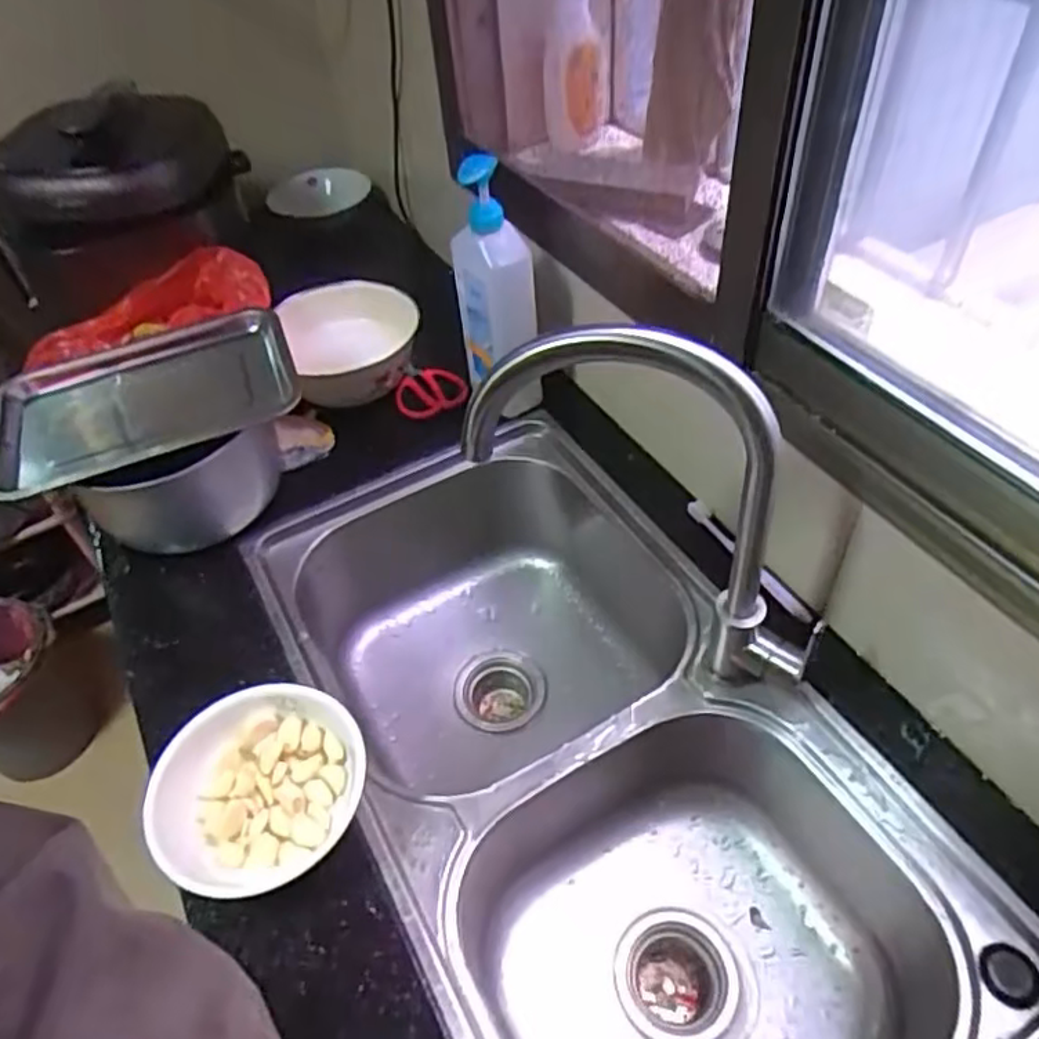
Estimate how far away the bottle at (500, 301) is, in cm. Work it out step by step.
Opposite edges: (475, 152), (516, 416)
Real size ≈ 30.2 cm
Apparent size = √((516 - 475)² + (416 - 152)²) = 267 px
Focal length ≈ 770 px
Depth = focal length · real size / apparent size = 770 · 30.2 / 267 = 87.1 cm
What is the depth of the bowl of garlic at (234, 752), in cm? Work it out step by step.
Opposite edges: (145, 789), (364, 788)
Real size ≈ 17.7 cm
Apparent size = √((364 - 145)² + (789 - 788)²) = 219 px
Depth = focal length · real size / apparent size = 770 · 17.7 / 219 = 62.2 cm
